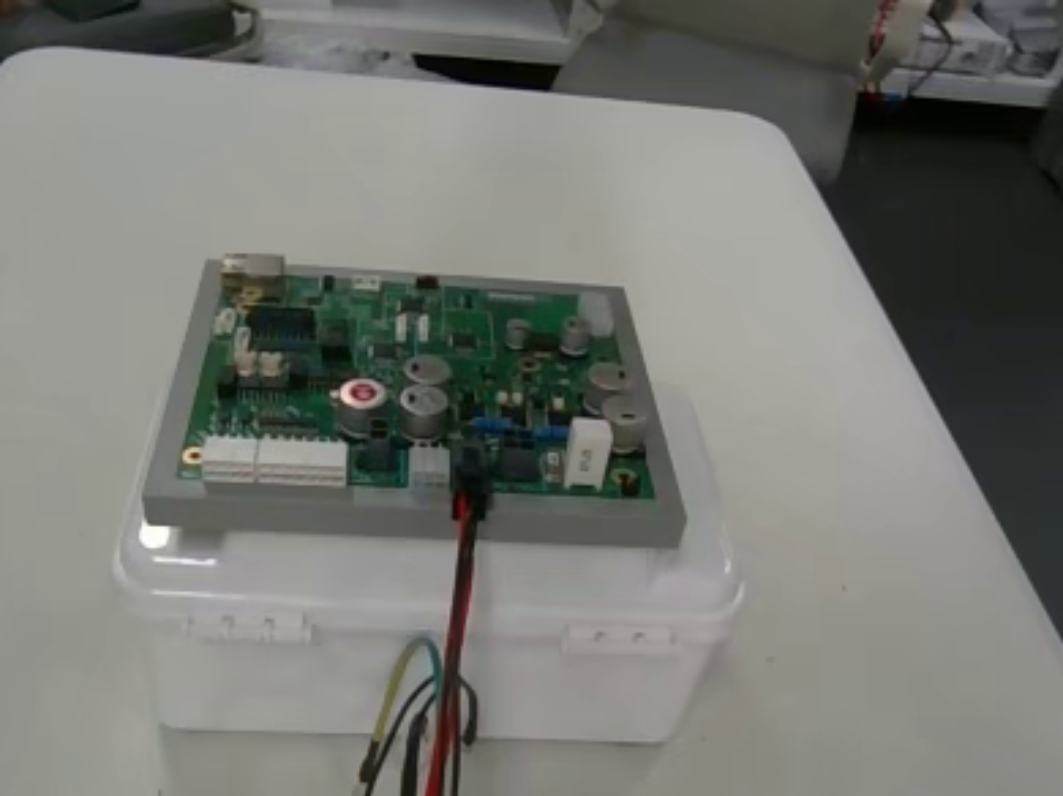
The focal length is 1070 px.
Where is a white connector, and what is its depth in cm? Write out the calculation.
Pixel: (271, 459)
Endpoints: (257, 460), (346, 464)
Apparent size = √((346 − 257)² + (464 − 460)²) = 89 px
Physical size ≈ 3.3 cm
Depth = focal length × physical size / apparent size = 1070 × 3.3 / 89 = 39.7 cm
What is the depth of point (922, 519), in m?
0.64
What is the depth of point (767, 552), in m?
0.60
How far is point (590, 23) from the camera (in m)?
1.92
